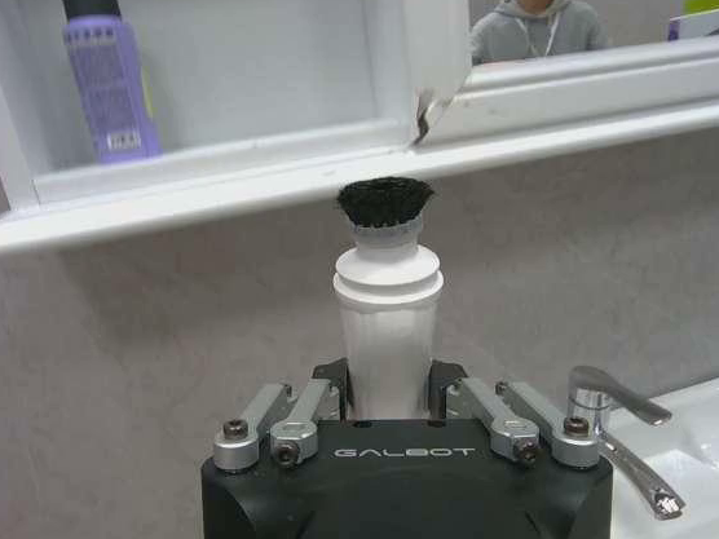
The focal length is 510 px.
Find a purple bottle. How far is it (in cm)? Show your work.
Location: (98, 39)
Opposite edges: (75, 74), (138, 58)
Apparent size = √((138 − 75)² + (74 − 58)²) = 65 px
Physical size ≈ 4.1 cm
Depth = focal length × physical size / apparent size = 510 × 4.1 / 65 = 32.2 cm
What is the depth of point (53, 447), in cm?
46.4
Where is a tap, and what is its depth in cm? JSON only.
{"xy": [594, 391], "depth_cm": 49.4}
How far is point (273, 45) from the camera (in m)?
0.41
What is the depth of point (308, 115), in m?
0.43
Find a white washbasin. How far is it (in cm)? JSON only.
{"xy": [702, 451], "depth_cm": 61.4}
